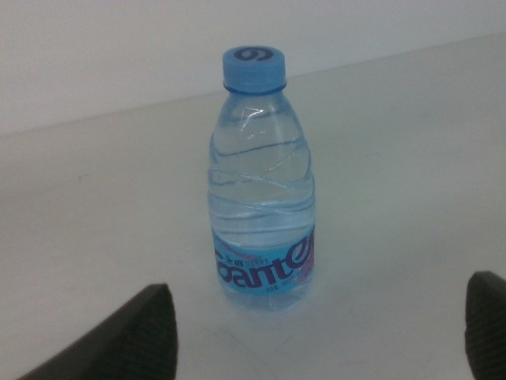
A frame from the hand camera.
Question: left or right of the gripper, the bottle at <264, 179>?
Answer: left

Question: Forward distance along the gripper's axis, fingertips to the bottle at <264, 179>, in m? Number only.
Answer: 0.14

